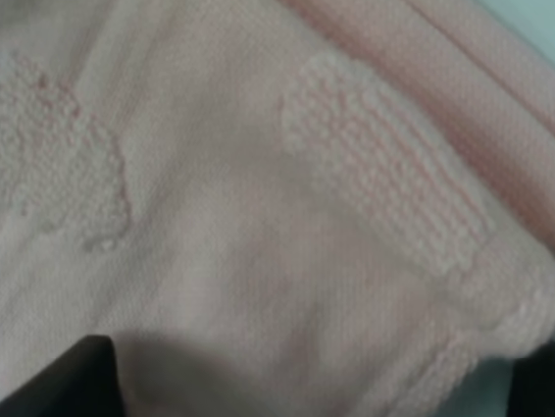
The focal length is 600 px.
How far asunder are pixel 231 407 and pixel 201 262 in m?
0.03

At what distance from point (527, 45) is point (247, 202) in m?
0.06

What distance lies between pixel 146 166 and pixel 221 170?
14 mm

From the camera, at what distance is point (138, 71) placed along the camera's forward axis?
0.11m

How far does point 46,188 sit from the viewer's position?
0.12 meters

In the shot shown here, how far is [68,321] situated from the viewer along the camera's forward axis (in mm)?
124

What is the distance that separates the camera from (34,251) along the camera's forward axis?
124 millimetres

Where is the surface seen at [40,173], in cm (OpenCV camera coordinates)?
(-4.6, -0.7, 11.9)

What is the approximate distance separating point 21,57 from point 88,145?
21mm

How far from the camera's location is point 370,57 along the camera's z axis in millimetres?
106

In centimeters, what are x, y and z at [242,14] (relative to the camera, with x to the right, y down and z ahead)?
(-0.6, -3.4, 10.4)

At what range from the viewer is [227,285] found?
11.4 cm

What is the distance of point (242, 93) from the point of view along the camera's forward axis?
0.11m

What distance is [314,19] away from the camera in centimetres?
10.6

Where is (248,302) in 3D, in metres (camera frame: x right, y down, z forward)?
(-0.005, 0.018, 0.113)

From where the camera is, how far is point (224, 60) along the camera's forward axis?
107mm

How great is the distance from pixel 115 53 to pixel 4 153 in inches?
1.20

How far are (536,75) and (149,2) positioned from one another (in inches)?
2.71
